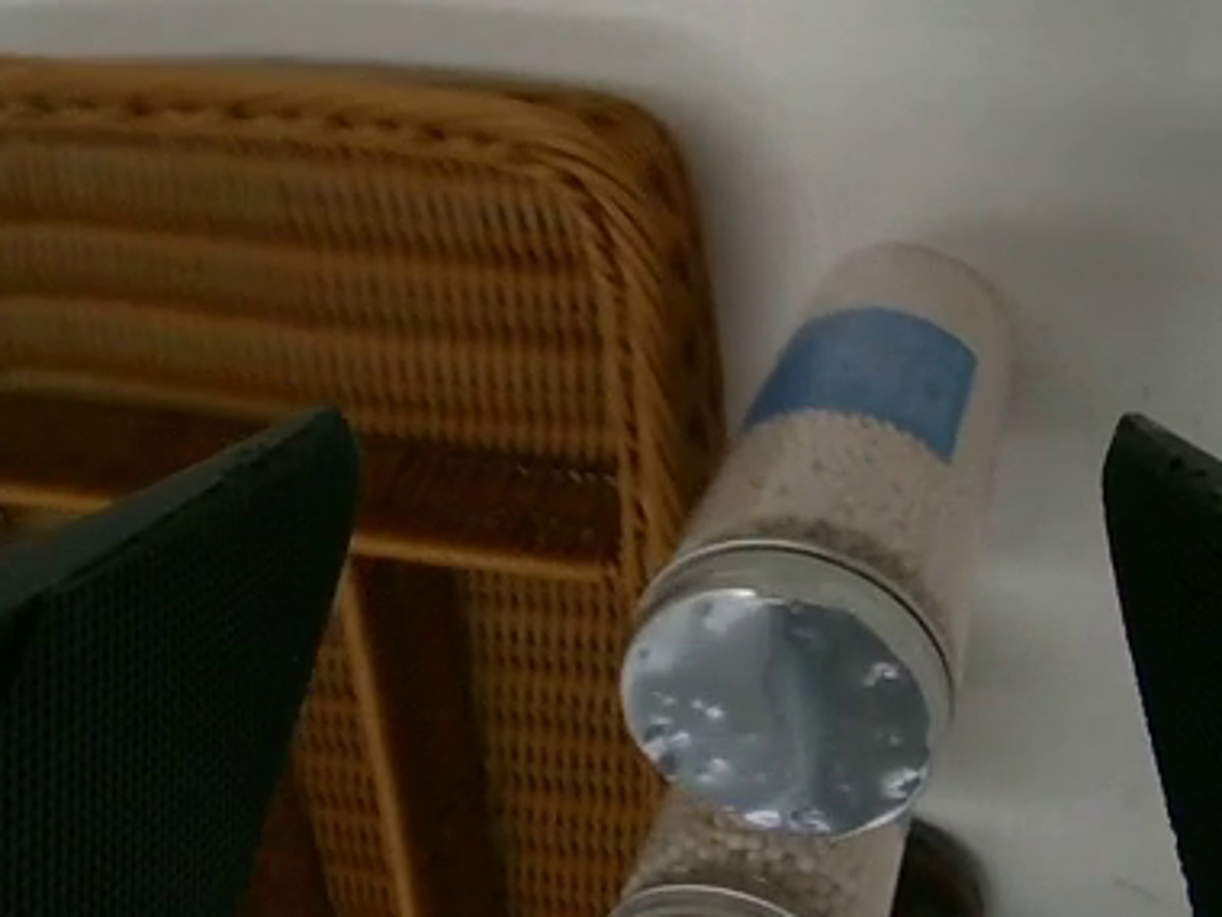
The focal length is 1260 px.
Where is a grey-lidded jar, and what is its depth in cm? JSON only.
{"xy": [789, 670], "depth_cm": 21.2}
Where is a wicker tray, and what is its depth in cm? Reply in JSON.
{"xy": [46, 281], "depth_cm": 40.4}
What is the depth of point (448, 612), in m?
0.410
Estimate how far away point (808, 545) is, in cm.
21.7
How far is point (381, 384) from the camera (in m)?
0.388
